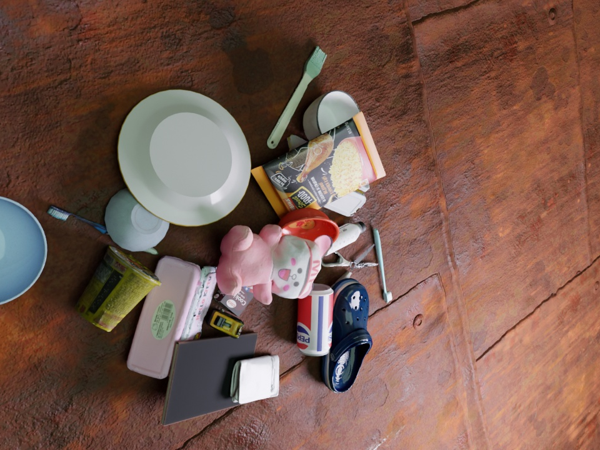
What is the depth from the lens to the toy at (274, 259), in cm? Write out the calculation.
Edges: (219, 247), (330, 247)
Real size parallel to the image plane ≈ 19.7 cm
Apparent size = 330 − 219 = 111 px
Focal length ≈ 570 px
Depth = focal length × real size / apparent size = 570 × 19.7 / 111 = 101.2 cm
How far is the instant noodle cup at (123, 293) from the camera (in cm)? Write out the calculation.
Edges: (137, 260), (89, 321)
Real size parallel to the image plane ≈ 12.2 cm
Apparent size = √((137 − 89)² + (321 − 260)²) = 78 px
Depth = focal length × real size / apparent size = 570 × 12.2 / 78 = 89.2 cm
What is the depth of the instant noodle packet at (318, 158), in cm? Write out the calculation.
Edges: (267, 200), (374, 143)
Real size parallel to the image plane ≈ 22.4 cm
Apparent size = √((374 − 267)² + (200 − 143)²) = 121 px
Depth = focal length × real size / apparent size = 570 × 22.4 / 121 = 105.5 cm
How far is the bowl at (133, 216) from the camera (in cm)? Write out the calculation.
Edges: (107, 204), (158, 244)
Real size parallel to the image plane ≈ 10.3 cm
Apparent size = √((158 − 107)² + (244 − 204)²) = 65 px
Depth = focal length × real size / apparent size = 570 × 10.3 / 65 = 90.3 cm
